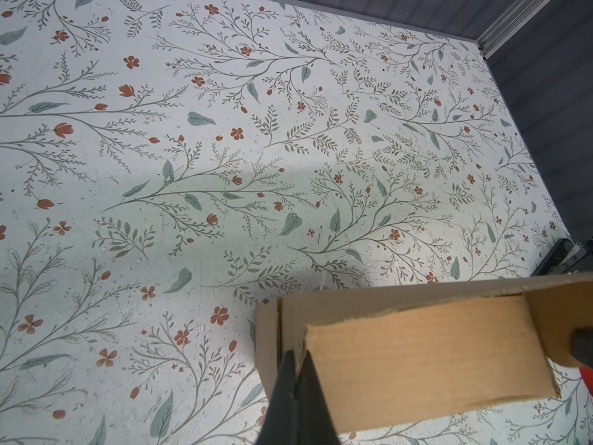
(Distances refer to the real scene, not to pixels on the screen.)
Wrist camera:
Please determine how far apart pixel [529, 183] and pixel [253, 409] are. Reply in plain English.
That's roughly 0.604 metres.
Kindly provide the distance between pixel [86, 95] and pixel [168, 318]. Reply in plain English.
Roughly 0.236 metres in a straight line.
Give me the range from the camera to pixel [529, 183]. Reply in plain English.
It's 0.488 metres away.
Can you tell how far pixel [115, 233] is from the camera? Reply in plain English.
About 0.234 metres.
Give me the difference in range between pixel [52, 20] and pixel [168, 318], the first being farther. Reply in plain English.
0.047 metres more distance.
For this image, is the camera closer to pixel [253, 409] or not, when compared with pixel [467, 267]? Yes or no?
Yes
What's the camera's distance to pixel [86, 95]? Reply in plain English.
Approximately 0.262 metres.
